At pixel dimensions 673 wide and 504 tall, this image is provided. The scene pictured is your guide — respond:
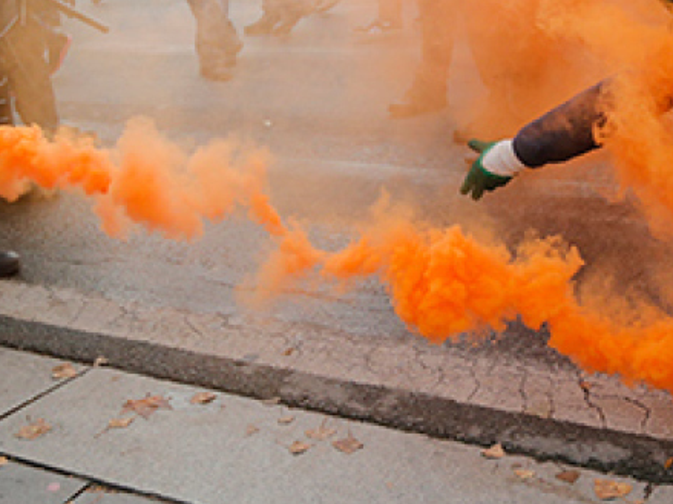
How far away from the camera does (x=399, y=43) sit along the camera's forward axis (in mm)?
8029

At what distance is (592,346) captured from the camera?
2.97m

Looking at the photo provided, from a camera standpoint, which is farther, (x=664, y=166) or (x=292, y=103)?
(x=292, y=103)

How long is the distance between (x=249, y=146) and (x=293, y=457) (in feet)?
10.4

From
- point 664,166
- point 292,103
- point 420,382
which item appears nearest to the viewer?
point 664,166

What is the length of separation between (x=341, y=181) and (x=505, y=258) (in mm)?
2307

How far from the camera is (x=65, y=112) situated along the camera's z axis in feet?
22.5

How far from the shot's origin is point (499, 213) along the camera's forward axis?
4740mm

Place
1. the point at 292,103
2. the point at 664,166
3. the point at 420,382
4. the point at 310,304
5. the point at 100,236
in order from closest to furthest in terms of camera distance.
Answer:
the point at 664,166, the point at 420,382, the point at 310,304, the point at 100,236, the point at 292,103

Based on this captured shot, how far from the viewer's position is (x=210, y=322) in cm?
391

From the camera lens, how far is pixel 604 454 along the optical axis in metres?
2.93

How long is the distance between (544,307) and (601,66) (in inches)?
86.2

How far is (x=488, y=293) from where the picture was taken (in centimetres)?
301

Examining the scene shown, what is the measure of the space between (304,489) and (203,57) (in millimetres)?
4999

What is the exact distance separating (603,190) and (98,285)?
2.27 metres

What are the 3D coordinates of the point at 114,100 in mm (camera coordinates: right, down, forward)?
(-1437, -991, 7080)

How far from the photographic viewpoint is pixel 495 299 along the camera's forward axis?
3.00 metres

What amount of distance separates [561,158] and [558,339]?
0.50 meters

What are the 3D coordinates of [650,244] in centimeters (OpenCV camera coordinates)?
(126, -3, 431)

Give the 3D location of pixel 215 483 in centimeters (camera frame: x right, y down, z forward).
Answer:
(-31, 60, 294)

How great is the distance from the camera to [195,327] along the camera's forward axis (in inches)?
153

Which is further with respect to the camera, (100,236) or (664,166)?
(100,236)

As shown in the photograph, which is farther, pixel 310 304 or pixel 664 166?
pixel 310 304
